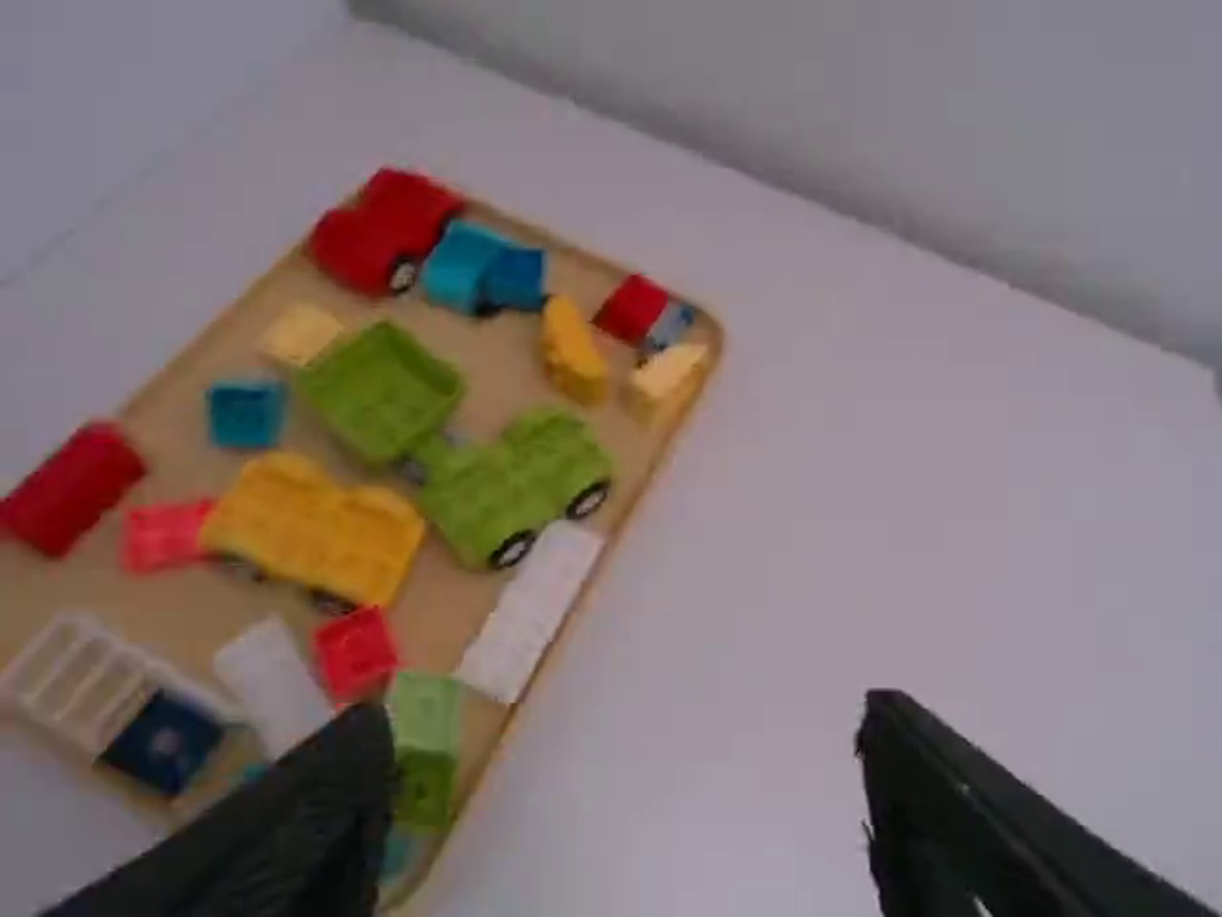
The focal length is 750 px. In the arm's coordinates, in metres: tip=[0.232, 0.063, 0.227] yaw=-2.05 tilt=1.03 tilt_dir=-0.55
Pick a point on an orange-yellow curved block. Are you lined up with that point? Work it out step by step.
Orange-yellow curved block: at (571, 354)
Spot straight below the gripper: (559, 881)
Error right in the picture: about -0.007 m
Error up in the picture: about 0.256 m
Picture right, in the arm's axes = (cos(yaw), sin(yaw)) = (cos(-2.05), sin(-2.05)) = (-0.461, -0.887)
Picture up, in the arm's axes = (-sin(yaw), cos(yaw)) = (0.887, -0.461)
Move = error right * picture right + error up * picture up = -0.007 * (-0.461, -0.887) + 0.256 * (0.887, -0.461) = (0.230, -0.112) m
New position = tip + move = (0.232, 0.063) + (0.230, -0.112) = (0.462, -0.049) m
Distance to move = sqrt(0.230^2 + (-0.112)^2) = 0.256 m
Lined up (within 0.02 m)? 0.256 >= 0.02, so no
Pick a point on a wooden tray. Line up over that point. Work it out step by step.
Wooden tray: at (485, 755)
Spot straight below the gripper: (559, 881)
Error right in the picture: about -0.036 m
Error up in the picture: about 0.049 m
Picture right, in the arm's axes = (cos(yaw), sin(yaw)) = (cos(-2.05), sin(-2.05)) = (-0.461, -0.887)
Picture up, in the arm's axes = (-sin(yaw), cos(yaw)) = (0.887, -0.461)
Move = error right * picture right + error up * picture up = -0.036 * (-0.461, -0.887) + 0.049 * (0.887, -0.461) = (0.060, 0.009) m
New position = tip + move = (0.232, 0.063) + (0.060, 0.009) = (0.292, 0.072) m
Distance to move = sqrt(0.060^2 + 0.009^2) = 0.061 m
Already lined up (within 0.02 m)? 0.061 >= 0.02, so no
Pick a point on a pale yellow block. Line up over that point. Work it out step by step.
Pale yellow block: at (302, 339)
Spot straight below the gripper: (559, 881)
Error right in the picture: about -0.157 m
Error up in the picture: about 0.263 m
Picture right, in the arm's axes = (cos(yaw), sin(yaw)) = (cos(-2.05), sin(-2.05)) = (-0.461, -0.887)
Picture up, in the arm's axes = (-sin(yaw), cos(yaw)) = (0.887, -0.461)
Move = error right * picture right + error up * picture up = -0.157 * (-0.461, -0.887) + 0.263 * (0.887, -0.461) = (0.306, 0.018) m
New position = tip + move = (0.232, 0.063) + (0.306, 0.018) = (0.538, 0.081) m
Distance to move = sqrt(0.306^2 + 0.018^2) = 0.307 m
Already lined up (within 0.02 m)? 0.307 >= 0.02, so no
